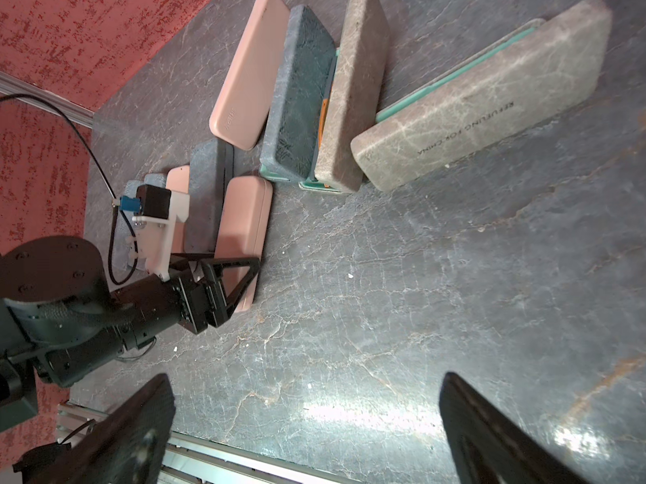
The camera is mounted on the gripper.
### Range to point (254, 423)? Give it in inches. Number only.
13.4

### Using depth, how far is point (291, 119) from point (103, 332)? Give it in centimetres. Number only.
25.9

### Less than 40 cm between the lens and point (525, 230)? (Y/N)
Y

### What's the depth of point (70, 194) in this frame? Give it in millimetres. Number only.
687

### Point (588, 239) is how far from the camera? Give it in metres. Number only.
0.216

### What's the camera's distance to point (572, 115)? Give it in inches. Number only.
9.0

